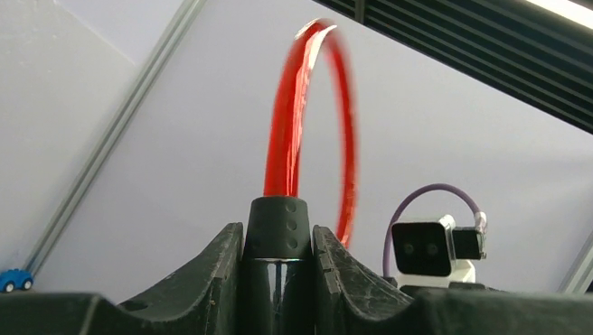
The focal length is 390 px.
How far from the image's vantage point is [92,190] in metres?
0.922

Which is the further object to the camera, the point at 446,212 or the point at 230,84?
the point at 230,84

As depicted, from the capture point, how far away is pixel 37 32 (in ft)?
2.139

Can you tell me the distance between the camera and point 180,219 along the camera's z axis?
88.5 cm

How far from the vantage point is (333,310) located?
72mm

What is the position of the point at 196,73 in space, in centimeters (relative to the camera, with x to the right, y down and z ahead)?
(-24.1, -22.6, 94.2)

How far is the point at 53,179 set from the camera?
0.837 metres

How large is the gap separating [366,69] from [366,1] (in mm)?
2428

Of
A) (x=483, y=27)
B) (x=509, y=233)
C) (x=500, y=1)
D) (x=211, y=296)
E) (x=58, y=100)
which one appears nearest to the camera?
(x=211, y=296)

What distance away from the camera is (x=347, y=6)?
3321 millimetres

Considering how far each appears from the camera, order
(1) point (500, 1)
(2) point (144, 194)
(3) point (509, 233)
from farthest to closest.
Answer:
1. (1) point (500, 1)
2. (2) point (144, 194)
3. (3) point (509, 233)

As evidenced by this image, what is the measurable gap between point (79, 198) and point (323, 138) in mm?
598

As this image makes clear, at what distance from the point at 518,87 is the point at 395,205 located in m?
2.721

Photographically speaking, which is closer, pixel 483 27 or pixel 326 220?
pixel 326 220

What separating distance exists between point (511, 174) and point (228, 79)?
65.8cm

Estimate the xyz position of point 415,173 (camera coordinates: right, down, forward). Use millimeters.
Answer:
(254, 15, 846)

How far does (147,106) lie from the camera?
0.942 m

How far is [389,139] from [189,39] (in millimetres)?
538

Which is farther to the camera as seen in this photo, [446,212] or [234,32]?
[234,32]

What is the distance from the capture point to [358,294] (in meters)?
0.080

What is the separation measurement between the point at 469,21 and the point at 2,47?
2.704m

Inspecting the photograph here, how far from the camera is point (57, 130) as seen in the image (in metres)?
0.786

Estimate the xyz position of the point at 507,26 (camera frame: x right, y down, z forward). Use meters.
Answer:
(1.306, -0.871, 2.492)
